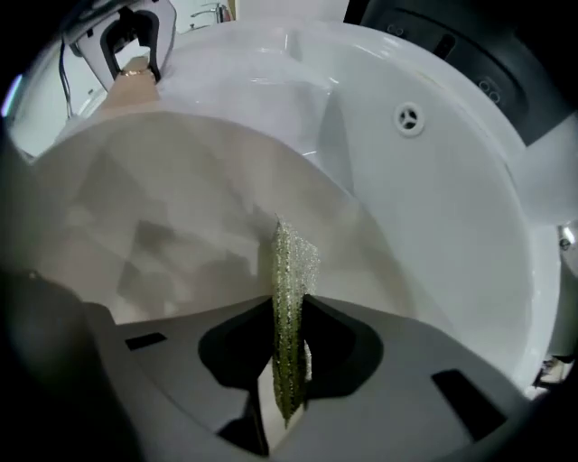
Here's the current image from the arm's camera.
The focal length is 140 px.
Q: Report the point-to-point distance between the spot at 330,118 and the thin green-yellow scrubber at 292,307. I need it in centimeters.
A: 19.8
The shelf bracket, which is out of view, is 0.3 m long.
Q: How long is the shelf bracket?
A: 0.3 m
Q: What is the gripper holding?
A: a thin greenish-yellow scrubber
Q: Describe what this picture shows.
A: A gripper holds a thin, greenish-yellow scrubber over a white sink, with a large pale rounded object behind it and another gripper at the upper left.
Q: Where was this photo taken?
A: at a white sink
Q: Compute the depth of the spot at 319,126 in camera coordinates. I need it in centimeters.
A: 14.9
